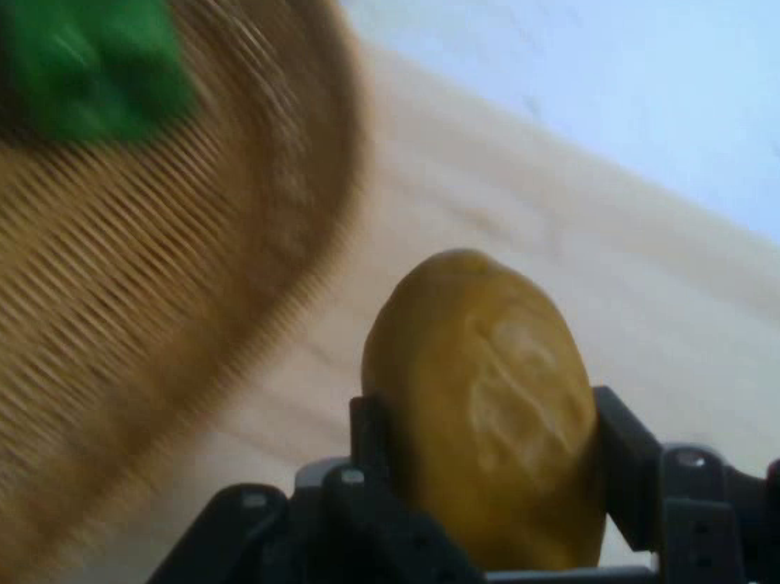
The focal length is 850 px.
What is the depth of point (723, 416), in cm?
40.0
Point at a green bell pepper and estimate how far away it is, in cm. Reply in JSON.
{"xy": [92, 38], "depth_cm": 30.9}
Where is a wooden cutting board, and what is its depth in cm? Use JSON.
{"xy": [665, 291], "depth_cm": 41.5}
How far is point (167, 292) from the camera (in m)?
0.341
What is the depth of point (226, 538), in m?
0.121
